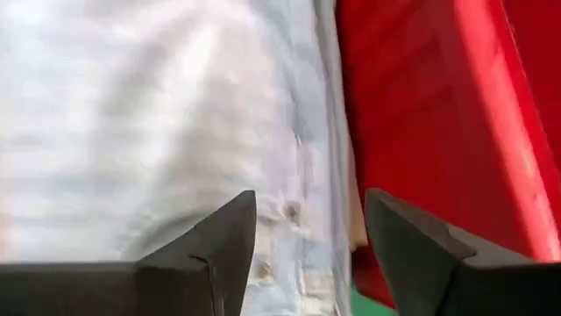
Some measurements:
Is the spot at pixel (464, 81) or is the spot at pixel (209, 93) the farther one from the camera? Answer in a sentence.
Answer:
When the spot at pixel (464, 81) and the spot at pixel (209, 93) are compared by camera distance, the farther is the spot at pixel (209, 93).
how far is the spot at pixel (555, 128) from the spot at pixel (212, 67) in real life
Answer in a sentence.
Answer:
The distance from the spot at pixel (212, 67) to the spot at pixel (555, 128) is 0.525 m.
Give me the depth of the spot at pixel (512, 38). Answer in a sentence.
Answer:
The distance from the camera to the spot at pixel (512, 38) is 0.466 m.
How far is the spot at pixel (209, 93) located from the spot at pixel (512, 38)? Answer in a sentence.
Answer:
The straight-line distance between the spot at pixel (209, 93) and the spot at pixel (512, 38) is 0.535 m.
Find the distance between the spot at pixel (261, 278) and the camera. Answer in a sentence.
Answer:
The range from the camera to the spot at pixel (261, 278) is 0.185 m.
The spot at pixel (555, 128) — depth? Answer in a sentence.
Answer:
The spot at pixel (555, 128) has a depth from the camera of 0.432 m.
